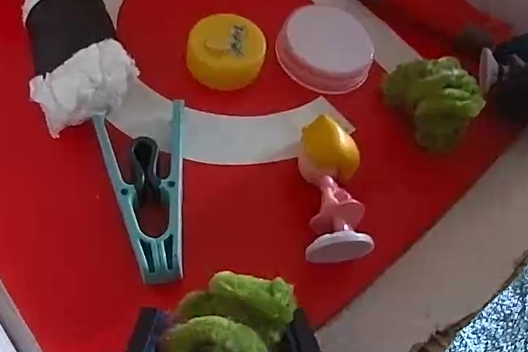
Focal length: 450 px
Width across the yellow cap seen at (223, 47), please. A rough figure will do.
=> 0.03 metres.
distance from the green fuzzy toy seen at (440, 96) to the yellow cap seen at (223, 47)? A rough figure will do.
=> 0.08 metres.
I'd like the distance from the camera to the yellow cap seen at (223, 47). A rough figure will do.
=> 0.16 metres.
